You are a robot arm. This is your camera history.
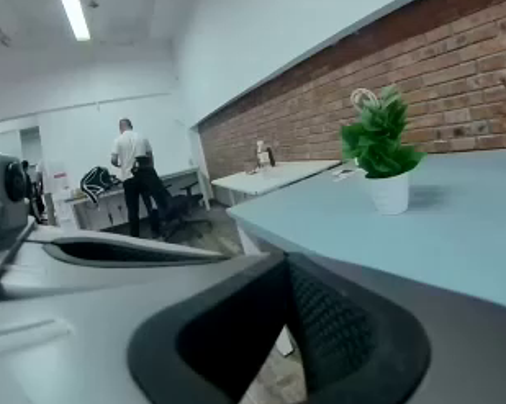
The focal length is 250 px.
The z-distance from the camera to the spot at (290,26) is 46 inches.
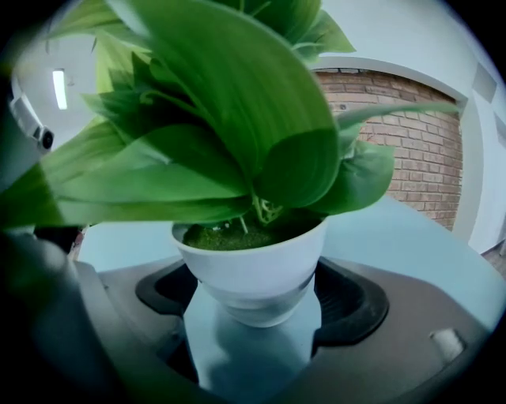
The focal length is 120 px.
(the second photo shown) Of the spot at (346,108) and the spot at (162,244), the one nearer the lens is the spot at (162,244).
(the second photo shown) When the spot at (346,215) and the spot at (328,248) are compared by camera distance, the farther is the spot at (346,215).
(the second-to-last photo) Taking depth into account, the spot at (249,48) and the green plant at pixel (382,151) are 63 inches apart.
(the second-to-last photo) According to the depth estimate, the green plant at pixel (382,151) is 18 inches from the camera.
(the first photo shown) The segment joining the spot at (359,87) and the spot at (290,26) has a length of 22 inches.
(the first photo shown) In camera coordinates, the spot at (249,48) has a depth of 64 inches.
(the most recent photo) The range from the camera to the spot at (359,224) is 8 inches.
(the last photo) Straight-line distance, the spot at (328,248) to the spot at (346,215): 6 inches.
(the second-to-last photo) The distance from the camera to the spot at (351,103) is 46 inches.
